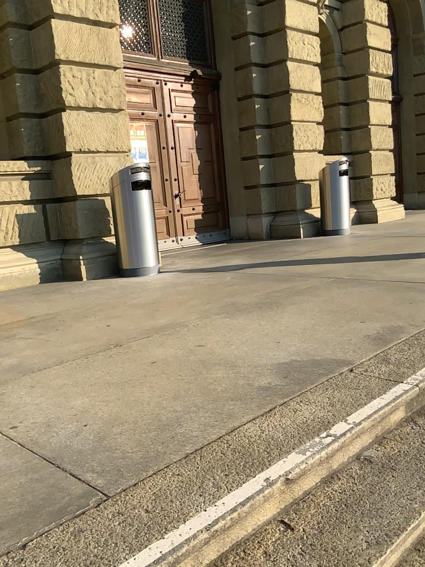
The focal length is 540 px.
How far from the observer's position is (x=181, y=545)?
1432mm

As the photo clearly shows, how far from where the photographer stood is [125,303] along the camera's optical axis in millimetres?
4315

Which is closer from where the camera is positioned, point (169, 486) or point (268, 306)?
point (169, 486)

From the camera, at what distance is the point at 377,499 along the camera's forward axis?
69.7 inches

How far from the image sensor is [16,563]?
1356 millimetres

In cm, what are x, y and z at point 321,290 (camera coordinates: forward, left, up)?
(447, -90, -6)

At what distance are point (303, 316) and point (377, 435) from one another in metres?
1.52

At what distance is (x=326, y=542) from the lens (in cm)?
157

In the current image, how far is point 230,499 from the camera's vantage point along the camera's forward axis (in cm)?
156

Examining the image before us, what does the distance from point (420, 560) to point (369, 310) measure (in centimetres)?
215

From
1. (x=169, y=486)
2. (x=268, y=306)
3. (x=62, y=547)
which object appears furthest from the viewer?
(x=268, y=306)

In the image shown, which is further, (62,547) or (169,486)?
(169,486)

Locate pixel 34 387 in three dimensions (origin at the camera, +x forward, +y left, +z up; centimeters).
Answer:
(263, 87, -51)

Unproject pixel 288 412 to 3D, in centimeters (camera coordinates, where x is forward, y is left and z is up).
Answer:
(213, -30, -51)

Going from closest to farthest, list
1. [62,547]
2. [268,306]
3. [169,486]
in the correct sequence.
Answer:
[62,547] < [169,486] < [268,306]

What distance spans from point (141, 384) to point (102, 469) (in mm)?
783

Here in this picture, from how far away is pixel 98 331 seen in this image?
3555mm

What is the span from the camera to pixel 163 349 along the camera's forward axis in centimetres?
311

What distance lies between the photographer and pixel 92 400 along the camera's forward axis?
2437 mm

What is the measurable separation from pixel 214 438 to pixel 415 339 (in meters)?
1.47

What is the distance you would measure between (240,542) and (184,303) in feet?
8.91

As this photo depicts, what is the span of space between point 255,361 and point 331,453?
916 mm
